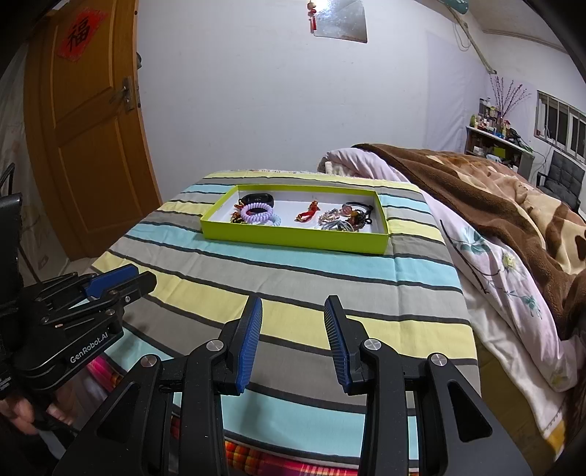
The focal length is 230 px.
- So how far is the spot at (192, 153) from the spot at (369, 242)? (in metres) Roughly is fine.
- 1.35 metres.
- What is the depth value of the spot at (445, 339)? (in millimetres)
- 178 millimetres.
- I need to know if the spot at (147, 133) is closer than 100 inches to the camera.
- Yes.
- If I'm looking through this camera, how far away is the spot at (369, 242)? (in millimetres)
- 288 millimetres.
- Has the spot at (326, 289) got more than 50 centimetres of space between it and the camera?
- No.
